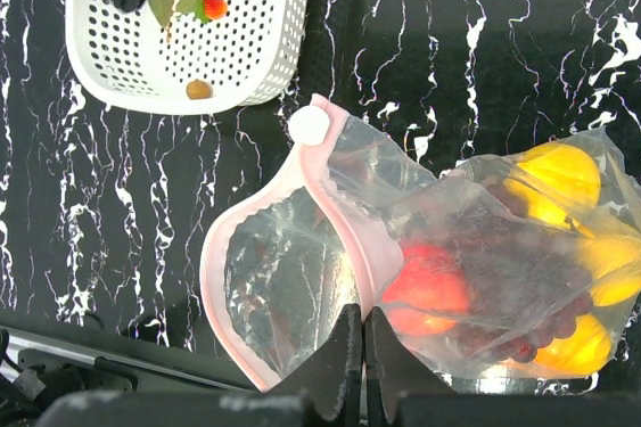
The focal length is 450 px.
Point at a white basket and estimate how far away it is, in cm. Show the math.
Pixel: (244, 52)
Endpoints: (67, 46), (298, 46)
Span in pixels = 298 − 67 = 231 px
True span ≈ 22.9 cm
Depth = focal length × true span ÷ span in pixels = 450 × 22.9 ÷ 231 = 44.6 cm
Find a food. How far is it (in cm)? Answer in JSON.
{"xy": [198, 89], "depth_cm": 46.9}
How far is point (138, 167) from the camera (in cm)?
52.8
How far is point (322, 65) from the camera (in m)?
0.448
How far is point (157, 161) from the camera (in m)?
0.519
